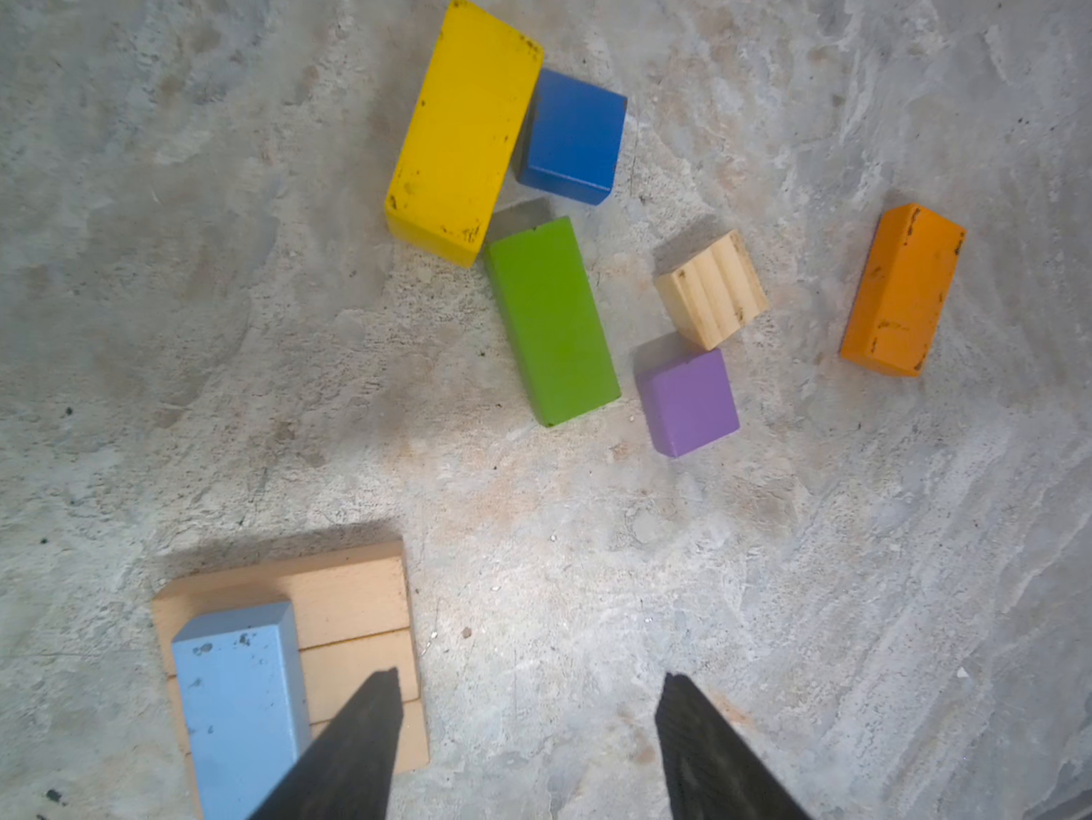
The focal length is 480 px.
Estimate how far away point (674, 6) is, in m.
0.171
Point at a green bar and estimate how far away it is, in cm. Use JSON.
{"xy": [551, 319], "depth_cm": 15.9}
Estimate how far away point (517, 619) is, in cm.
18.6
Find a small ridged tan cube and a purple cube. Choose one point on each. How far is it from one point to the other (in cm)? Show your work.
Small ridged tan cube: at (709, 291), depth ≈ 17.0 cm
Purple cube: at (688, 401), depth ≈ 17.3 cm
Gap across the image ≈ 3.7 cm
Depth gap = 17.3 − 17.0 = 0.3 cm
Total distance = √(gap across the image² + depth gap²) = √(3.7² + 0.3²) = 3.7 cm
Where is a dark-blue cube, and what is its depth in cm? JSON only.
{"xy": [574, 137], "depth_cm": 15.3}
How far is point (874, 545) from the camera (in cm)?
21.8
